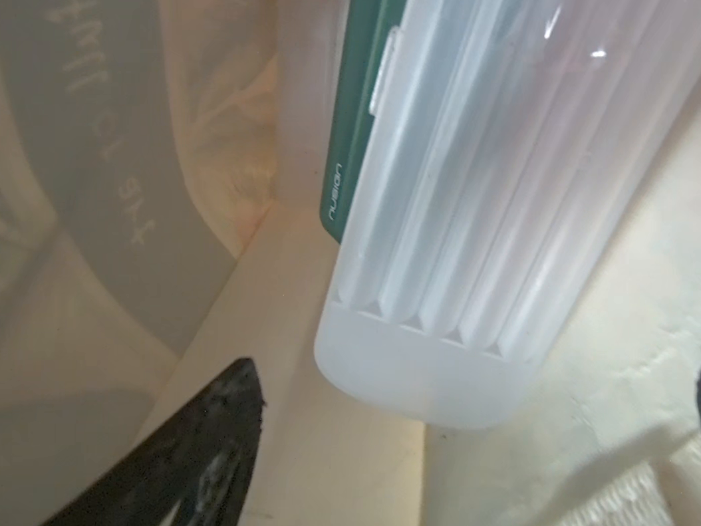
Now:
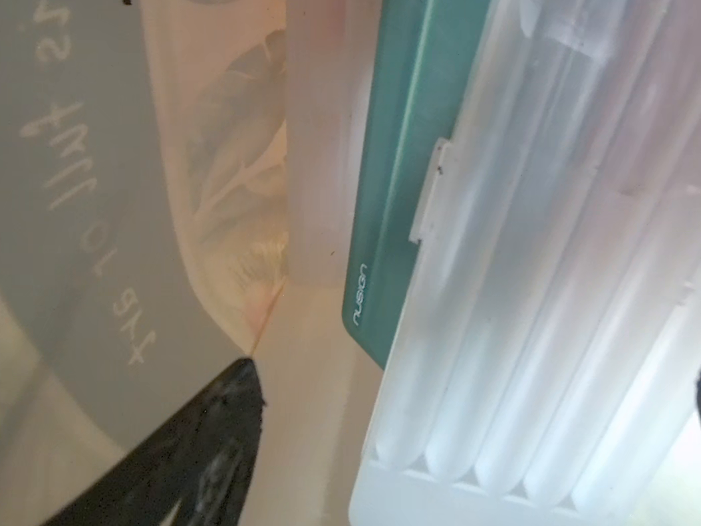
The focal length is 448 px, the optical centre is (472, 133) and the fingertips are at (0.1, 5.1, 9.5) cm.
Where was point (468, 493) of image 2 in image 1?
[412, 334]
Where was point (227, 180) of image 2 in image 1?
[222, 98]
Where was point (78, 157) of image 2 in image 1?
[92, 49]
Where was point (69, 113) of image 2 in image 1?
[86, 8]
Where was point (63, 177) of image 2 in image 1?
[80, 64]
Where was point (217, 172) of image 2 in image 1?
[213, 89]
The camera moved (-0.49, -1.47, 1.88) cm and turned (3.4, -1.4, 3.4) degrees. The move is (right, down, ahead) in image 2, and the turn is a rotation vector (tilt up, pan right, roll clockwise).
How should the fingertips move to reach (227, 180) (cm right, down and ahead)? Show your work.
In image 1: (222, 98)
Lens distortion: small, but non-square pixels can throw off triangulation
Depth ≈ 18.6 cm
Right of the camera ≈ -10.2 cm
Down from the camera ≈ 1.8 cm
Offset = (right, down, depth) − fingertips = (-10.2, 1.8, 18.6) − (0.1, 5.1, 9.5) = (-10.3, -3.3, 9.1) cm
Between the fingers? no
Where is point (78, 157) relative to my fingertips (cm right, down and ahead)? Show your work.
In image 1: (92, 49)
Lens distortion: small, but non-square pixels can throw off triangulation
Depth ≈ 12.2 cm
Right of the camera = (x − centre x) × depth / focal length = (78 − 472) × 12.2 / 448 = -10.7 cm
Down from the camera = (y − centre y) × depth / focal length = (157 − 133) × 12.2 / 448 = 0.7 cm
Offset = (right, down, depth) − fingertips = (-10.7, 0.7, 12.2) − (0.1, 5.1, 9.5) = (-10.8, -4.4, 2.7) cm
Between the fingers? no
